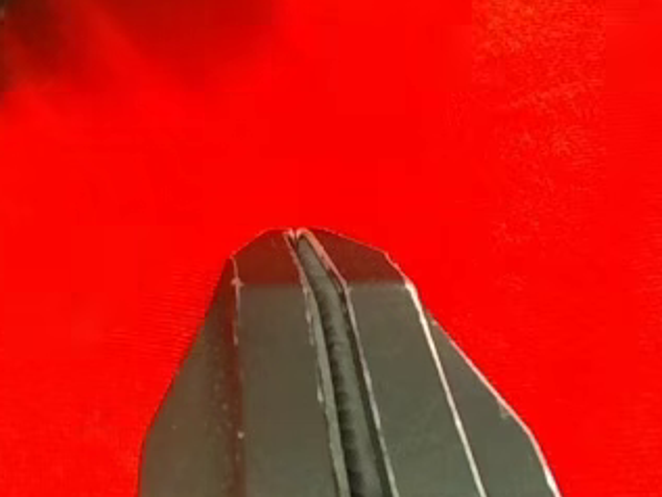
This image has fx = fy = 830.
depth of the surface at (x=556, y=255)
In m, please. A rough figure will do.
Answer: 0.11 m
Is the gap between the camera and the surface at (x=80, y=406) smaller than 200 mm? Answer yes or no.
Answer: yes
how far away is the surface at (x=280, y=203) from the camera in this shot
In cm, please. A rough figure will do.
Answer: 11 cm
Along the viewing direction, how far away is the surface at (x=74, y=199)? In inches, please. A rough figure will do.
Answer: 4 in
